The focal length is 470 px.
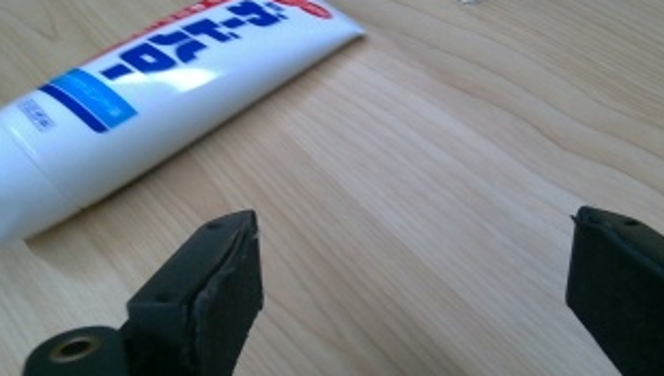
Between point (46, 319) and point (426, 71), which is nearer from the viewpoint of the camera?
point (46, 319)

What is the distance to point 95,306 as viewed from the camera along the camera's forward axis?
16.5 centimetres

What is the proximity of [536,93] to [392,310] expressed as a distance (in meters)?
0.11

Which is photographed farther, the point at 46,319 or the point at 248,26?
the point at 248,26

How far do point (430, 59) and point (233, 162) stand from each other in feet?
0.30

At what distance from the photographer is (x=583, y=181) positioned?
163 millimetres

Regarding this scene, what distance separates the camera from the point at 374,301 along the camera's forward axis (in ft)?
0.50

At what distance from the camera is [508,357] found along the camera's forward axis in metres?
0.14

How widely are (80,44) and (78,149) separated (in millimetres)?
93

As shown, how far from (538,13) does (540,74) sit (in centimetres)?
3.5

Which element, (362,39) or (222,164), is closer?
(222,164)

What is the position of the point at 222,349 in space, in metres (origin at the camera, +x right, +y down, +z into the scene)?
(-0.017, 0.026, 0.075)

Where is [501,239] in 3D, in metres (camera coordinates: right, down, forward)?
(0.059, 0.018, 0.157)

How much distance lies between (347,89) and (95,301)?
0.12 meters

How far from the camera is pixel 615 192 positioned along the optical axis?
159mm

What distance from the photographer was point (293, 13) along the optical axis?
0.20 m

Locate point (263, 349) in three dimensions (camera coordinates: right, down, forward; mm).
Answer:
(-22, 52, 150)

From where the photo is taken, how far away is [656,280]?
0.07 metres

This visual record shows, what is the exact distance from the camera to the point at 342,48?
0.21 metres

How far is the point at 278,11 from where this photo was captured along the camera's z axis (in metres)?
0.20

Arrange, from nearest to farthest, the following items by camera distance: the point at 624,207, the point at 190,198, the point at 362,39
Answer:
the point at 624,207, the point at 190,198, the point at 362,39

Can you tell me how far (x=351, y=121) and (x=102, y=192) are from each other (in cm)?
9.4

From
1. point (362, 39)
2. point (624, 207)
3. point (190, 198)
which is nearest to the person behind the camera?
point (624, 207)
